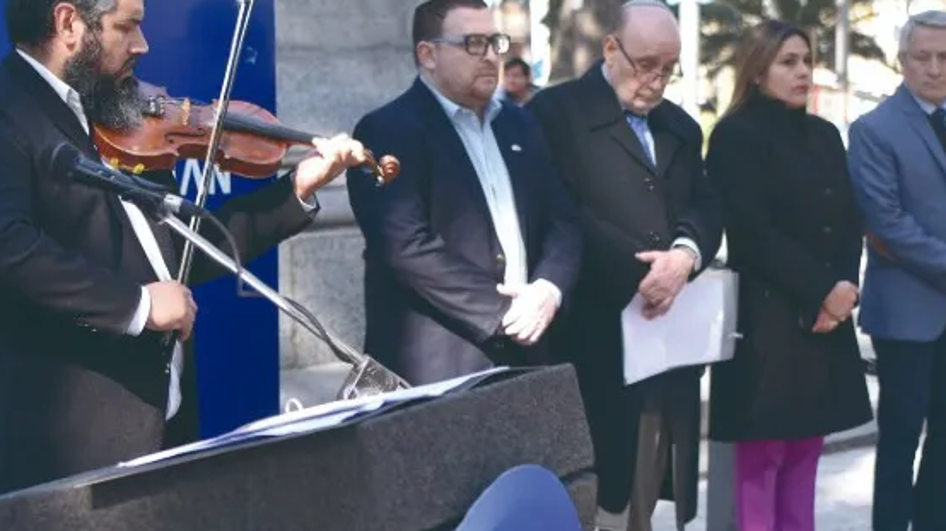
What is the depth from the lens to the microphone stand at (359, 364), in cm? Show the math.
Edge pixels: (161, 220), (395, 392)
Actual size across the line of sight ≈ 44.6 cm
Size in the image = √((395 - 161)² + (392 - 220)²) = 290 px
Focal length ≈ 2220 px
Distance = focal length × actual size / size in the image = 2220 × 44.6 / 290 = 341.4 cm
